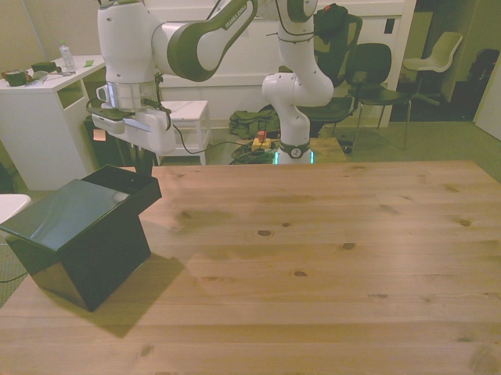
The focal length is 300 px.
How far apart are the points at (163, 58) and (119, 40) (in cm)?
7.8
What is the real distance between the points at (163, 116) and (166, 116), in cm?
0.8
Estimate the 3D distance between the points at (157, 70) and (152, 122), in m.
0.12
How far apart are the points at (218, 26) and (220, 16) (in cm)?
2.1
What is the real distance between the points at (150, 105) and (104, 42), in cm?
12.1
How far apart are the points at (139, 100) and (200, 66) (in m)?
0.13
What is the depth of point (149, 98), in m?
0.57
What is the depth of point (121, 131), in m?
0.63
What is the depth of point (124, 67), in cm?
52.8
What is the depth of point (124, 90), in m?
0.54
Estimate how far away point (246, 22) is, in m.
0.62
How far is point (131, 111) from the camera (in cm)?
57.1
